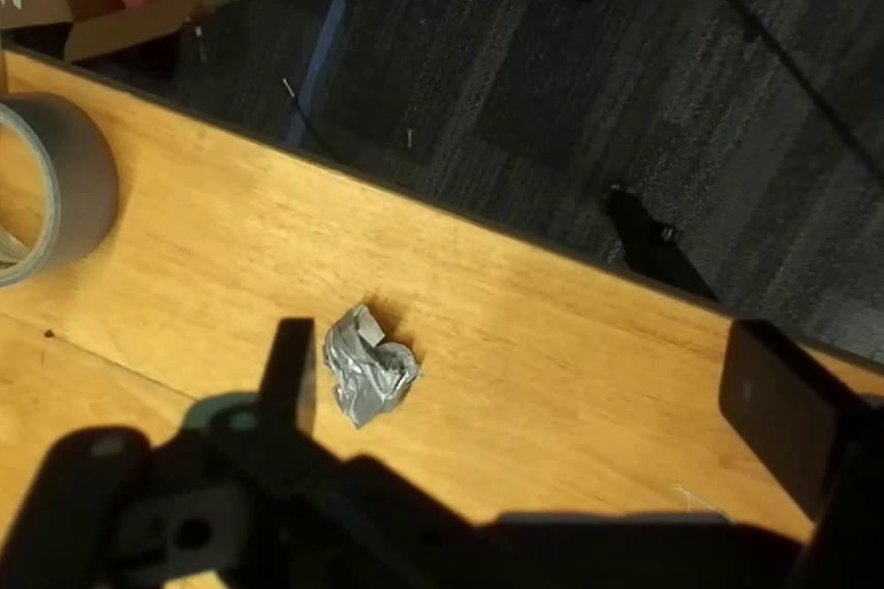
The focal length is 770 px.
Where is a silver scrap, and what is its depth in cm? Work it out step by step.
Location: (377, 369)
Opposite edges: (328, 333), (398, 403)
Span in pixels = sqrt((398 - 328)**2 + (403 - 333)**2) = 99 px
Physical span ~ 4.8 cm
Depth = focal length * physical span / span in pixels = 770 * 4.8 / 99 = 37.3 cm
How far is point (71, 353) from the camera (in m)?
0.43
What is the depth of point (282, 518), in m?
0.10
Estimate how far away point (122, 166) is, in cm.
40.4
